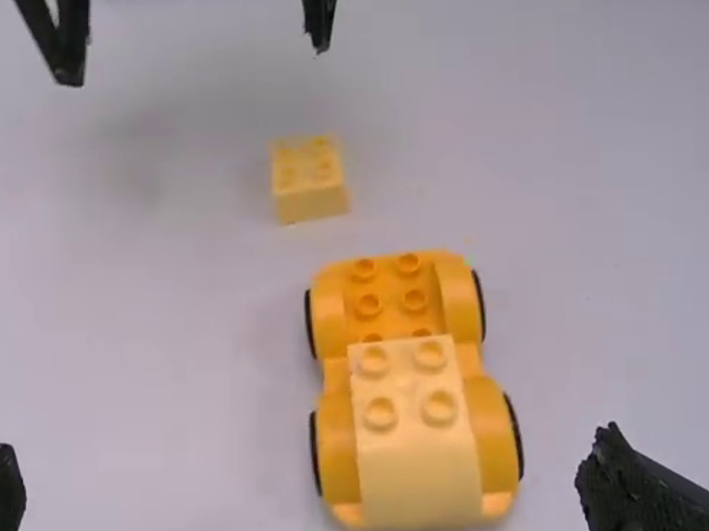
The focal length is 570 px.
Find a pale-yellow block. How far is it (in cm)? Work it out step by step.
Position in the image: (416, 446)
Endpoints: (404, 340), (425, 528)
Span in pixels = √((425 - 404)² + (528 - 340)²) = 189 px
True span ≈ 5.3 cm
Distance from the camera = focal length × true span / span in pixels = 570 × 5.3 / 189 = 16.0 cm
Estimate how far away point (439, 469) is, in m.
0.15
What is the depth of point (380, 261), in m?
0.21
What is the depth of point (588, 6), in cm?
32.0
